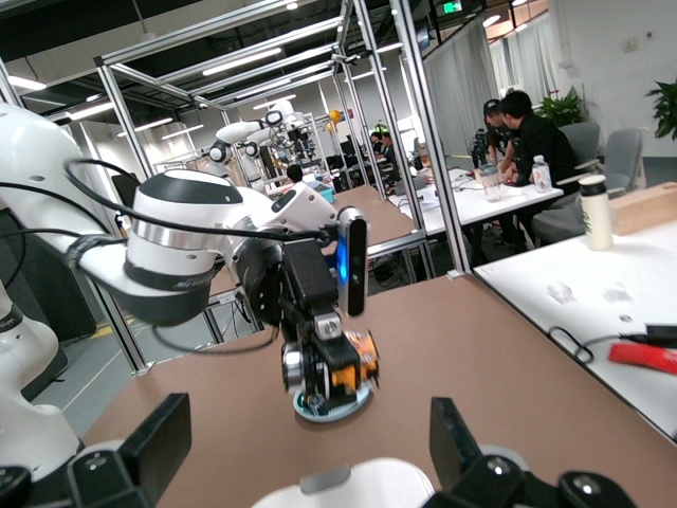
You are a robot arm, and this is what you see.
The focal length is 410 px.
depth at the spot at pixel <572, 418>: 679 mm
camera depth of the spot at pixel <651, 329>: 801 mm
shallower of the spot at pixel <196, 218> and the spot at pixel <407, 238>: the spot at pixel <196, 218>
